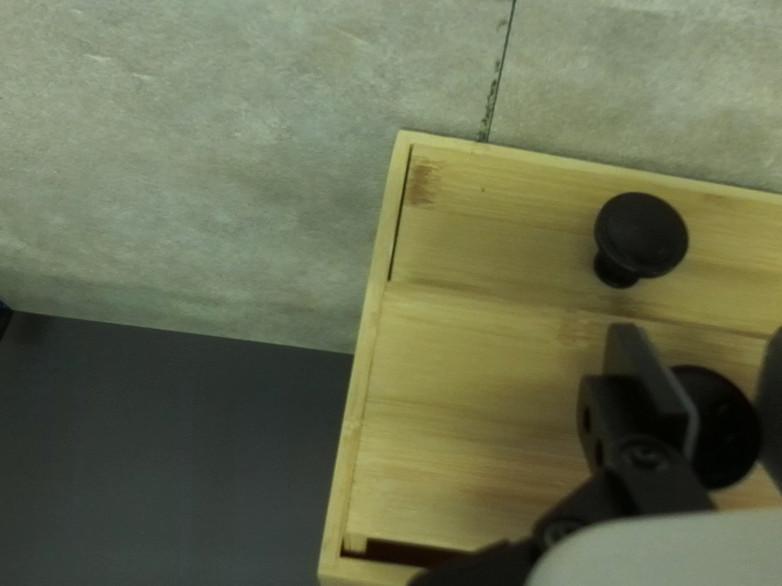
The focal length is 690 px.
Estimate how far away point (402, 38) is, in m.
0.222
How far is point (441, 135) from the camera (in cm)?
26.2
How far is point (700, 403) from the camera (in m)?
0.163
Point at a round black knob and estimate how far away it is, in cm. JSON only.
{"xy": [640, 225], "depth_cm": 21.5}
